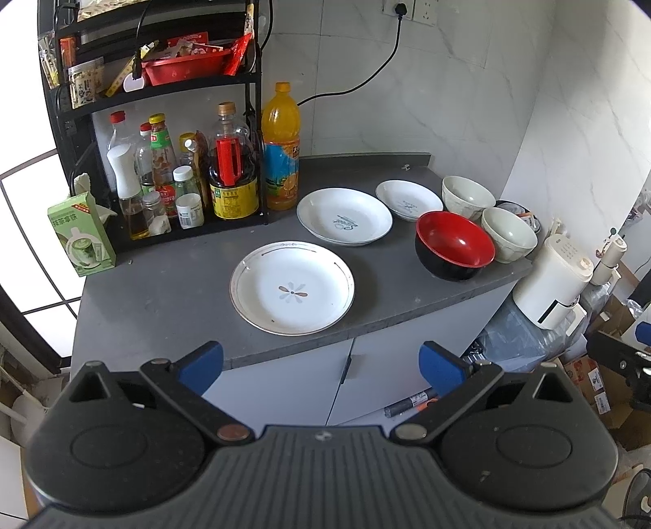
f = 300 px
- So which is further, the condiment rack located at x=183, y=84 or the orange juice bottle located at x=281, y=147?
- the orange juice bottle
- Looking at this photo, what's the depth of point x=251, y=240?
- 62.5 cm
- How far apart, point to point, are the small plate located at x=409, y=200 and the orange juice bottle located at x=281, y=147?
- 37.7 cm
